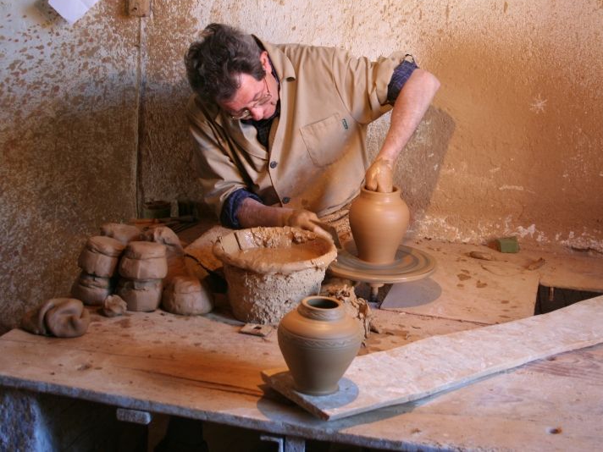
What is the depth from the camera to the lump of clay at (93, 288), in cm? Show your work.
Edge pixels: (72, 285), (110, 294)
Actual size across the view ≈ 14.6 cm
Size in pixels = sqrt((110 - 72)^2 + (294 - 285)^2) = 39 px
Focal length ≈ 680 px
Depth = focal length * actual size / size in pixels = 680 * 14.6 / 39 = 254.6 cm
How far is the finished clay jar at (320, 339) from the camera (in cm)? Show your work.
Edge pixels: (320, 296), (320, 395)
Actual size across the view ≈ 27.0 cm
Size in pixels = 395 - 296 = 99 px
Depth = focal length * actual size / size in pixels = 680 * 27.0 / 99 = 185.5 cm
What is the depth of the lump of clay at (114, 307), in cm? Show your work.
Edge pixels: (102, 306), (127, 306)
Actual size across the view ≈ 9.3 cm
Size in pixels = 127 - 102 = 25 px
Depth = focal length * actual size / size in pixels = 680 * 9.3 / 25 = 253.0 cm
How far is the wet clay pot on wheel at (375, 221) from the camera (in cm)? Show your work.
Edge pixels: (379, 191), (379, 265)
Actual size across the view ≈ 28.8 cm
Size in pixels = 265 - 191 = 74 px
Depth = focal length * actual size / size in pixels = 680 * 28.8 / 74 = 264.6 cm
